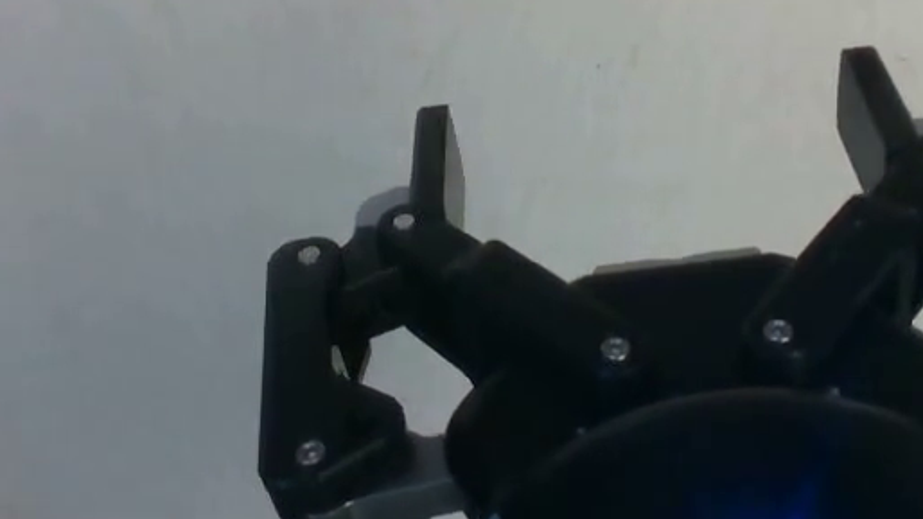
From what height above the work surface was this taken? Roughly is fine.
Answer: 486 mm
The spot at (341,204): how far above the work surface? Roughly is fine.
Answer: 0 mm
